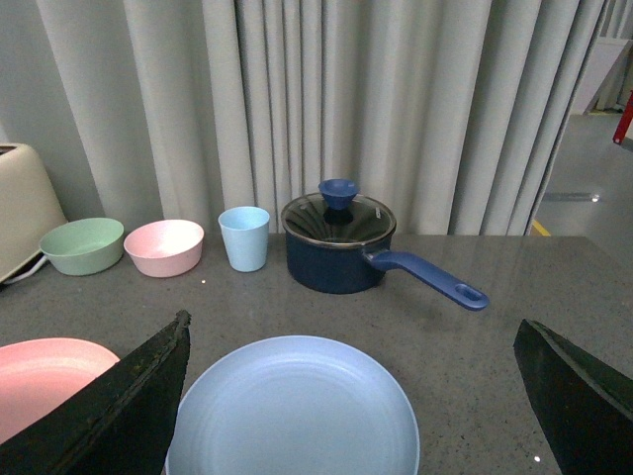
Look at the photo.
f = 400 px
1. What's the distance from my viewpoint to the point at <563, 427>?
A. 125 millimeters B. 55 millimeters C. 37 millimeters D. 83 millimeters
D
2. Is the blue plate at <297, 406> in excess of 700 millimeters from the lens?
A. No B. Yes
A
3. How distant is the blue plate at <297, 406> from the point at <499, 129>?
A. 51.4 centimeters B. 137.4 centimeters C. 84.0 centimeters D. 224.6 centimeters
A
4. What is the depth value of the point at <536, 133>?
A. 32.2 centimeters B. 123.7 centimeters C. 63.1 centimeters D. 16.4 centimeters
C
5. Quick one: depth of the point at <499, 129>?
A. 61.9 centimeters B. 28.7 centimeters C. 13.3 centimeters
A
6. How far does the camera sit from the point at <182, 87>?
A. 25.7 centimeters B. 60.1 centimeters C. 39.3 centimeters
B
